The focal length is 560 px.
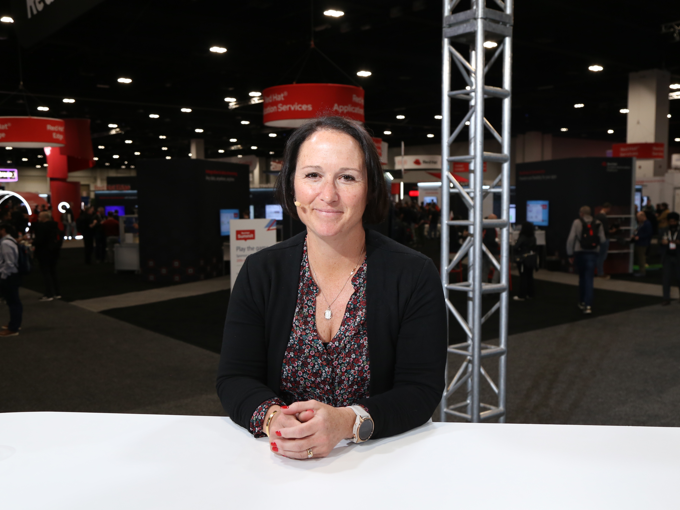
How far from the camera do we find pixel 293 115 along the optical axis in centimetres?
641

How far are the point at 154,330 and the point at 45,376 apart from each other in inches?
70.9

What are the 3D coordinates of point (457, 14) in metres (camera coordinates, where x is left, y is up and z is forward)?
(-0.68, 1.38, 3.20)

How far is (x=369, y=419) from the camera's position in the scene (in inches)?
44.8

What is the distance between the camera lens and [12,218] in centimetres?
1274

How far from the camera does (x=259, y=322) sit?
4.48 feet

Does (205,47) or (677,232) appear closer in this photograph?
(677,232)

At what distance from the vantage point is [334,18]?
29.3 feet

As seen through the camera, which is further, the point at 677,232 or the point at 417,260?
the point at 677,232

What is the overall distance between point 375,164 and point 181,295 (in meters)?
8.25

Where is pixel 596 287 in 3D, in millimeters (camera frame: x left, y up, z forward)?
(-4452, -557, 9688)

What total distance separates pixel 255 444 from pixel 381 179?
0.70 m

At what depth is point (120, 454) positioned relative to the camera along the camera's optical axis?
3.61 feet

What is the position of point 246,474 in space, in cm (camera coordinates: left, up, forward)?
(17, -40, 101)

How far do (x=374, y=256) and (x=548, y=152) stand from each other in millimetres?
22512

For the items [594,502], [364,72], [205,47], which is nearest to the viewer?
[594,502]

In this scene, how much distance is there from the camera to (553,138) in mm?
23094

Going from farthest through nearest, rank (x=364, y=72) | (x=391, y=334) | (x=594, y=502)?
(x=364, y=72), (x=391, y=334), (x=594, y=502)

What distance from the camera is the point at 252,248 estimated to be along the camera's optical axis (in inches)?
236

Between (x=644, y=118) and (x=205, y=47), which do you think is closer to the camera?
(x=205, y=47)

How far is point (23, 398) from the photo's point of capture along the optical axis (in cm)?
427

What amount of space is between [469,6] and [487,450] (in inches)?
333

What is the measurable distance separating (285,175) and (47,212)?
8046 mm
